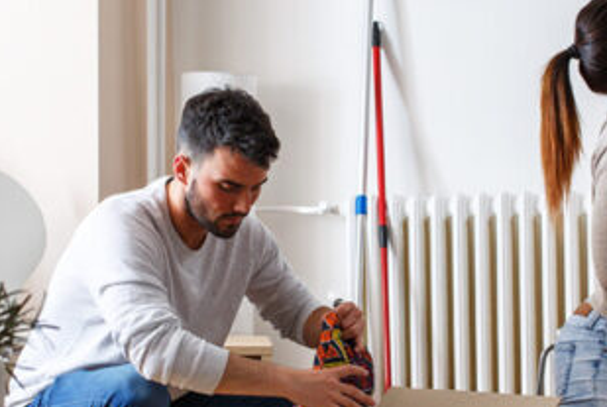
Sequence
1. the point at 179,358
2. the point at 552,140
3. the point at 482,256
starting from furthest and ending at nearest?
the point at 482,256, the point at 552,140, the point at 179,358

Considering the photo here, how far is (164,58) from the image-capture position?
13.4ft

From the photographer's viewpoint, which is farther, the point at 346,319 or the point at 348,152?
the point at 348,152

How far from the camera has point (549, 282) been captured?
11.9 ft

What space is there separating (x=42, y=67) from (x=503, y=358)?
1.57 m

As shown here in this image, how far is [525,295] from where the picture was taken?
363cm

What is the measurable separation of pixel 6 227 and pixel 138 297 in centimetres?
146

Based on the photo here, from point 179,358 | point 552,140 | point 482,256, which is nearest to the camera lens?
point 179,358

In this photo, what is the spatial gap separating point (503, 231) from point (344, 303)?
49.1 inches

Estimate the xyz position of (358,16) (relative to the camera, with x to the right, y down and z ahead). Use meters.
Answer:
(0.16, -0.56, 3.98)

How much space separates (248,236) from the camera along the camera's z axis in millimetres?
2626

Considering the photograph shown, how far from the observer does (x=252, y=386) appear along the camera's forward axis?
2.25 m

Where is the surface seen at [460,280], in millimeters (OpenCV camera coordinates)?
(433, 210, 3692)

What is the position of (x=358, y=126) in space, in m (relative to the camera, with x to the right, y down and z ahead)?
(0.16, -0.23, 3.97)

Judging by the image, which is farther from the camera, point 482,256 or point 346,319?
point 482,256

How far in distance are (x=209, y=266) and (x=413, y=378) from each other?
1.34 metres

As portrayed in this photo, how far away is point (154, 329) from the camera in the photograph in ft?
7.31

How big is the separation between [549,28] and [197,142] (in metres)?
1.70

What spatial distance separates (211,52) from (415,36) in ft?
2.19

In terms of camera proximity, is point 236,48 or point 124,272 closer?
point 124,272

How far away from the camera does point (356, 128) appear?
3975mm

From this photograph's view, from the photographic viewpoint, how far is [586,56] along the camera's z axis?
2.64 meters

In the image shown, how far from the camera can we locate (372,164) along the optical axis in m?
3.96
